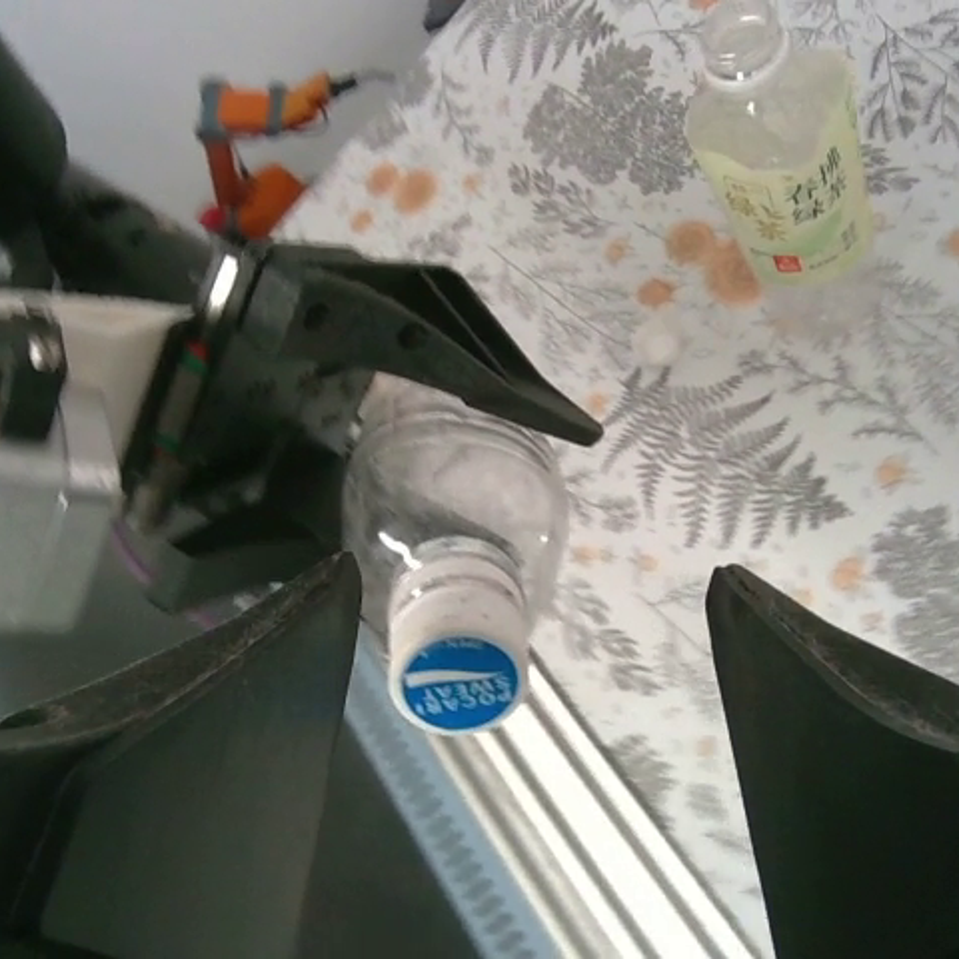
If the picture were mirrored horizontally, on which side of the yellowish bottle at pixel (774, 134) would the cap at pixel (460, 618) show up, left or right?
right
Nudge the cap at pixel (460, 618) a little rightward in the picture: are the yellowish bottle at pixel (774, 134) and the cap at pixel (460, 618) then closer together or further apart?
closer together
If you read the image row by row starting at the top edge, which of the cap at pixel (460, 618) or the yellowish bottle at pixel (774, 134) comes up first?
the yellowish bottle
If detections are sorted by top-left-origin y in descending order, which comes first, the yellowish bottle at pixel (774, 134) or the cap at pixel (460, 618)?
the cap
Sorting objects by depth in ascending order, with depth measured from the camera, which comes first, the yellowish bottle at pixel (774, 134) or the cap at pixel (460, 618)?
the cap
